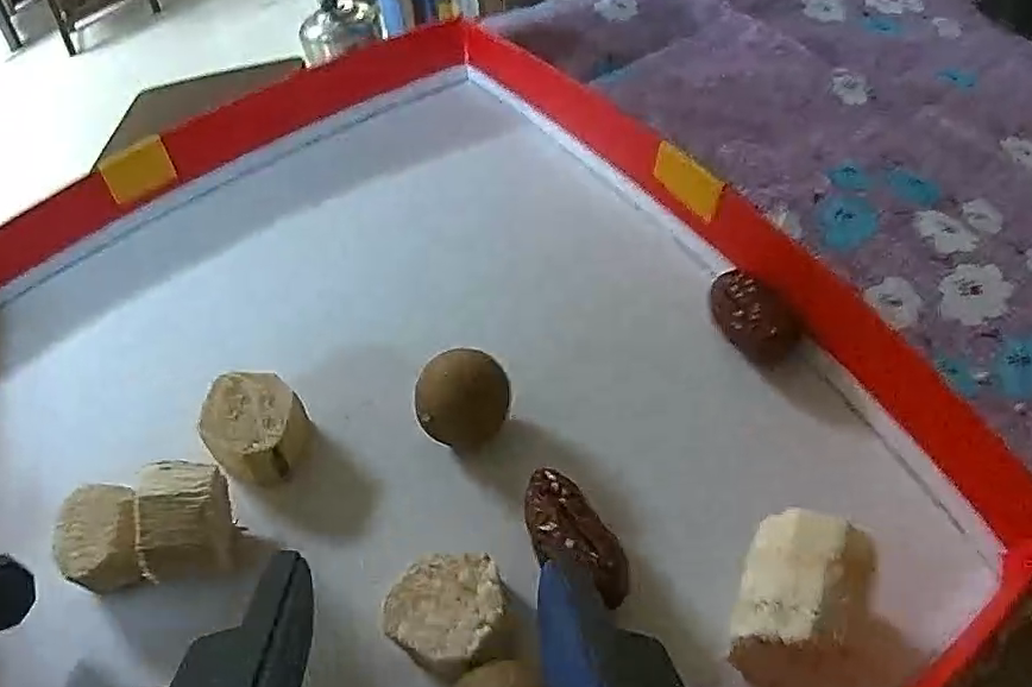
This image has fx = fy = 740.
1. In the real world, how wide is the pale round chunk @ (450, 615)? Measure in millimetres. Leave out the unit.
23
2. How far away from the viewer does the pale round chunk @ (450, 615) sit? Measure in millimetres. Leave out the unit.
133
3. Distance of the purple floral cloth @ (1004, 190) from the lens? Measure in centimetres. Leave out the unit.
19
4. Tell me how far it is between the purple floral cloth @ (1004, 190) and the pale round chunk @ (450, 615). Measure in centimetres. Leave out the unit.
24
